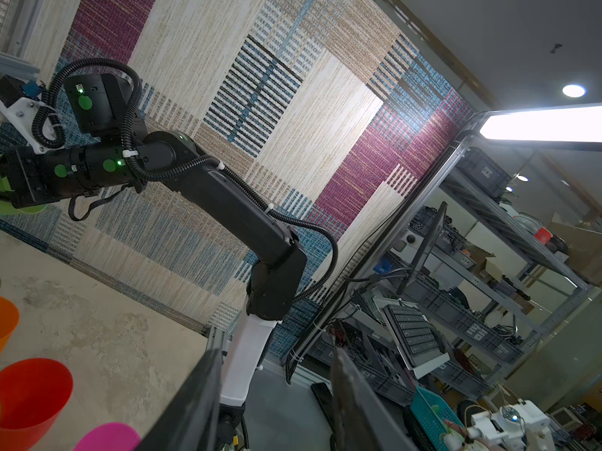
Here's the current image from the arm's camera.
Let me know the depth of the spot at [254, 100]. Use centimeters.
approx. 61.2 centimeters
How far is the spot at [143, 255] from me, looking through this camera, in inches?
approx. 27.3 inches
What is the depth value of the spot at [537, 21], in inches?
approx. 66.8 inches
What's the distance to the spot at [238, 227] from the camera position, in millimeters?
approx. 365 millimeters
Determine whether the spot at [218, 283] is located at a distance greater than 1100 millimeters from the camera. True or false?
false
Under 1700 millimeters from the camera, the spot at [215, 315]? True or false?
true
